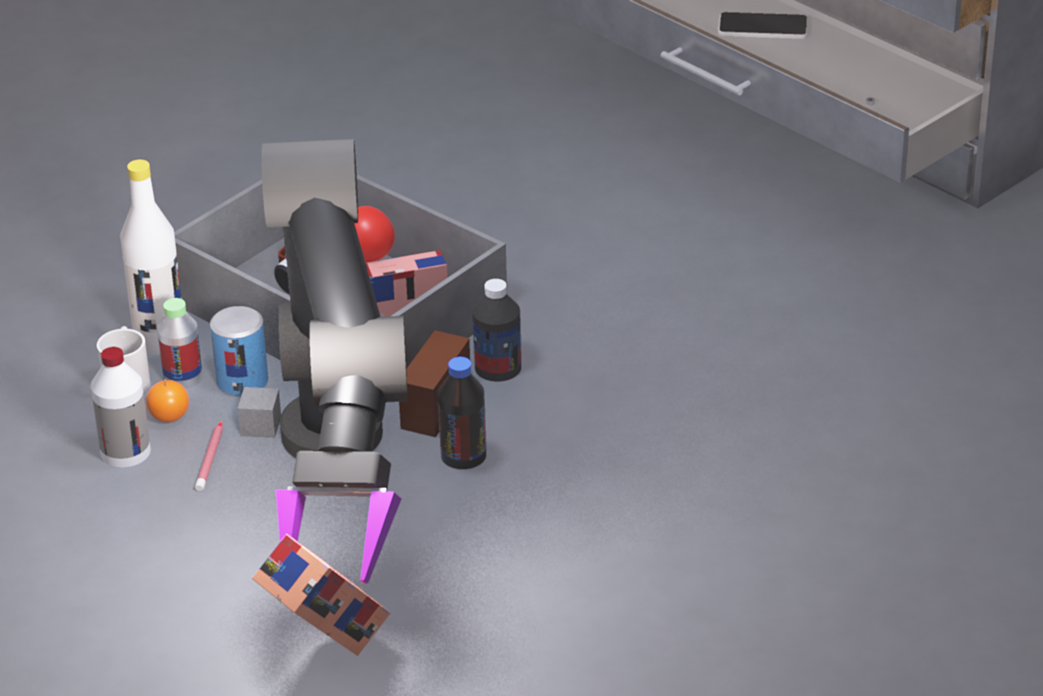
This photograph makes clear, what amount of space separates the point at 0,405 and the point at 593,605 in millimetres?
942

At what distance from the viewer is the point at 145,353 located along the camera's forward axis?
12.285ft

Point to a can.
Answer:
(239, 350)

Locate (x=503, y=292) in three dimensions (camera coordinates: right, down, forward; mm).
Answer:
(-26, -78, 3720)

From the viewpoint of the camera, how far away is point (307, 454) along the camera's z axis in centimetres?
328.6

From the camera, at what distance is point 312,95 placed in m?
4.431

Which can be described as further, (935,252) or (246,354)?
(935,252)

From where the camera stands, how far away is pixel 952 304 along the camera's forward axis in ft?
12.844

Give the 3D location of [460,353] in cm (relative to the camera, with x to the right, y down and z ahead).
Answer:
(-8.5, 0.7, 370.8)

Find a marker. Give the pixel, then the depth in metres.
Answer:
[209, 457], 3.640 metres

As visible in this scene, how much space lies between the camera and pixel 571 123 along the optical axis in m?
4.344

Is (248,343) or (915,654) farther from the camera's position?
(248,343)

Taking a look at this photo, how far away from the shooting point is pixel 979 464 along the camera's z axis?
142.28 inches

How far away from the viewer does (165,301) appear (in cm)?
380.4

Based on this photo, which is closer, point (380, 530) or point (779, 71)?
point (380, 530)

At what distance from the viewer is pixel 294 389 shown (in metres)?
3.781

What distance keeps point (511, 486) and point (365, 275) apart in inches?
16.44

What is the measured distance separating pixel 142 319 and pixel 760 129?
1105 millimetres

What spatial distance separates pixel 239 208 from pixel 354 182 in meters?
0.669
